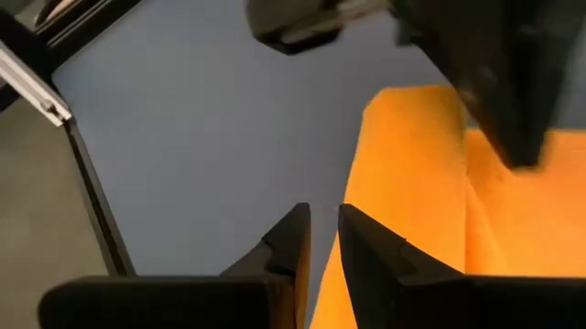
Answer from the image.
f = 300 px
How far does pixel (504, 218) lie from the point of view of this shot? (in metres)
approx. 0.158 metres

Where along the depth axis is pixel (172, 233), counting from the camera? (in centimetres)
approx. 22.2 centimetres

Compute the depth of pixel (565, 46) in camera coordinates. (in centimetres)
approx. 10.4 centimetres

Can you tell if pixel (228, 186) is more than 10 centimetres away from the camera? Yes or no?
yes

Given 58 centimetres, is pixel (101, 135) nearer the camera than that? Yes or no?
yes

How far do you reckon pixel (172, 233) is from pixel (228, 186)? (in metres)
approx. 0.054 metres

